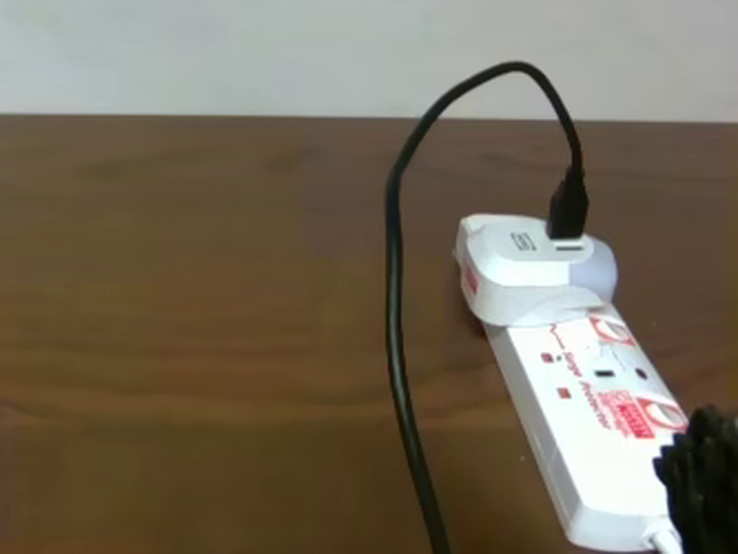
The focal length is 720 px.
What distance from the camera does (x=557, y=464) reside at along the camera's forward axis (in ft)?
0.980

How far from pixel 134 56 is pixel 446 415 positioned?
0.406 metres

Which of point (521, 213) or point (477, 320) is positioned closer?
point (477, 320)

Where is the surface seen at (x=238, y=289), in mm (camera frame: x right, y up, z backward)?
(-74, -7, -401)

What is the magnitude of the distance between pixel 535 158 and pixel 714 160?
0.141m

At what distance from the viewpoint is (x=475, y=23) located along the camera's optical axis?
1.917 feet

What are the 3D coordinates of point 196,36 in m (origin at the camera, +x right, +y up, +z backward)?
(-0.141, 0.196, -0.563)

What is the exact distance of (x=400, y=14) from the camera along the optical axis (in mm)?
573

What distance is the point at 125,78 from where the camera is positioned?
0.576m

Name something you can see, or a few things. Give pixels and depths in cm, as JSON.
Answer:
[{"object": "socket", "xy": [590, 395], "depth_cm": 32.0}]

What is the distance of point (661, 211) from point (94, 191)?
15.30 inches

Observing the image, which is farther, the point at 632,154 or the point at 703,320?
the point at 632,154

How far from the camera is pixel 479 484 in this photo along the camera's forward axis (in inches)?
12.02

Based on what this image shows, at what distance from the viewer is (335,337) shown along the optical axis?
37.3 centimetres

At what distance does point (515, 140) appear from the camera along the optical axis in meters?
0.588

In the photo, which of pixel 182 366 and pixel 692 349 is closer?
pixel 182 366

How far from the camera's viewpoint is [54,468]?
0.292 meters

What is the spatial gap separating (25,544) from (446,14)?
48.3 cm
